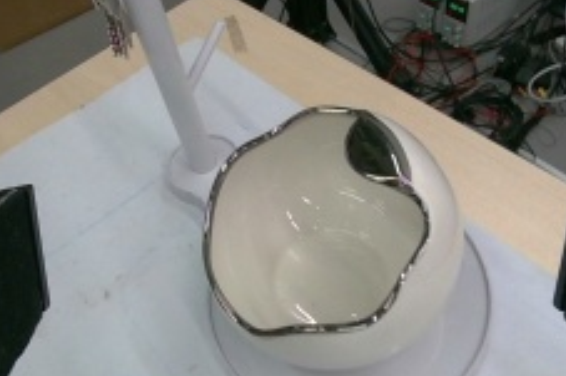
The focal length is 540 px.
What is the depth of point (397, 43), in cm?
141.0
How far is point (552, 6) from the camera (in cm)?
136.0
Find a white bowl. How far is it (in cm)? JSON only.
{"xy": [335, 220], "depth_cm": 32.8}
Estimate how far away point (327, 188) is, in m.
0.323
